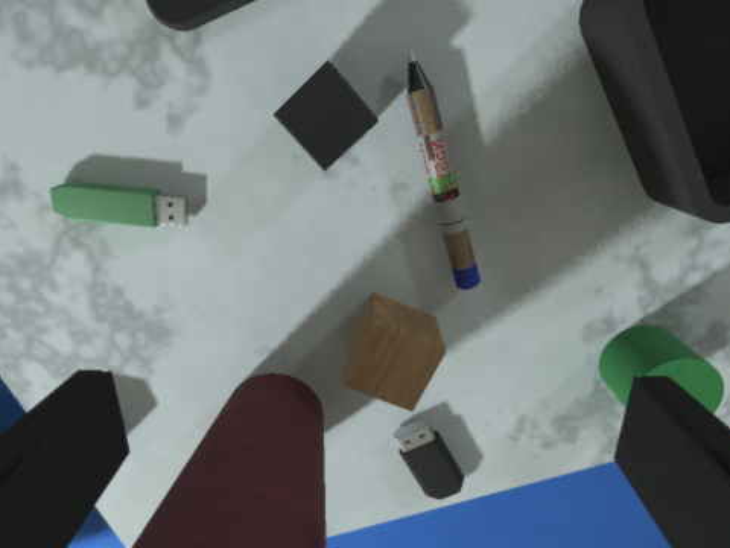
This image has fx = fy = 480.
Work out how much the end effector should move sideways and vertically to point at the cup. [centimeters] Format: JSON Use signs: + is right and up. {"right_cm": -4.0, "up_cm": -5.6}
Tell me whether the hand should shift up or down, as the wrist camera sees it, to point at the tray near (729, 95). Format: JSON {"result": "up"}
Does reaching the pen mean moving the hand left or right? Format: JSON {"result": "right"}
